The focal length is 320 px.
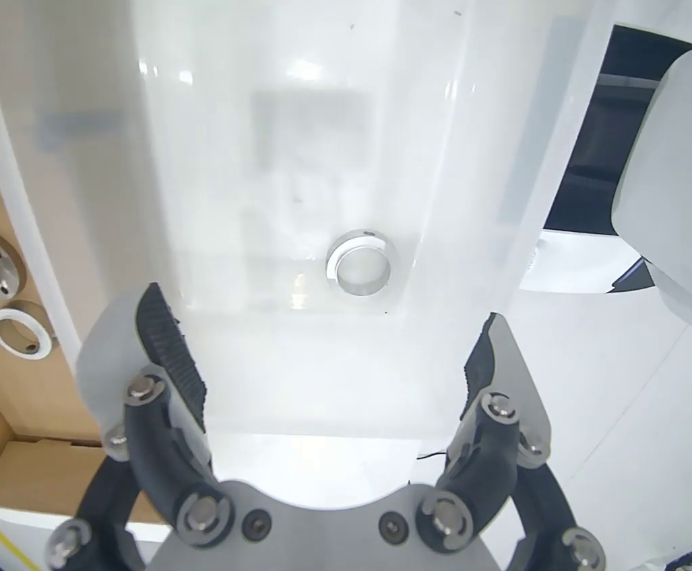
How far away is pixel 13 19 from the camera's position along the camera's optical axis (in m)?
0.090

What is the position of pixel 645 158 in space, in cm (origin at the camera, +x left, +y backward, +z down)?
(-21.7, -23.5, -9.2)

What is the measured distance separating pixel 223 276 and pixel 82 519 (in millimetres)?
174

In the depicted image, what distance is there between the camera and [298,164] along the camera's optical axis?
19.5 centimetres

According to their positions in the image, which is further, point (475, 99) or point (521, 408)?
point (475, 99)

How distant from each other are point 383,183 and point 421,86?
0.055 m

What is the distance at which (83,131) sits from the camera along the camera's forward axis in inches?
5.13

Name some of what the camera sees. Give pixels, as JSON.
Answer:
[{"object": "silver ring", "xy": [358, 264]}, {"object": "clear plastic bin", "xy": [5, 164]}]

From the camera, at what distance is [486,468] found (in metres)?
0.070

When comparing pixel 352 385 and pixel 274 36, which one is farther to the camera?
pixel 352 385

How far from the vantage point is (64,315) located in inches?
4.98

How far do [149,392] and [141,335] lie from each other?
1.7 centimetres

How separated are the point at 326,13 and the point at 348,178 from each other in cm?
8.2

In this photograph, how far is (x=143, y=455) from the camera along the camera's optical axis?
64mm

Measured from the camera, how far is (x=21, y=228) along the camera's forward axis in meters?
0.106

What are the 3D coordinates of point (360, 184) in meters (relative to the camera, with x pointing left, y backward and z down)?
(-0.009, -0.204, -0.063)

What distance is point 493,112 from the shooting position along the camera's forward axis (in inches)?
7.49

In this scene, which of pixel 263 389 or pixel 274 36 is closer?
pixel 274 36
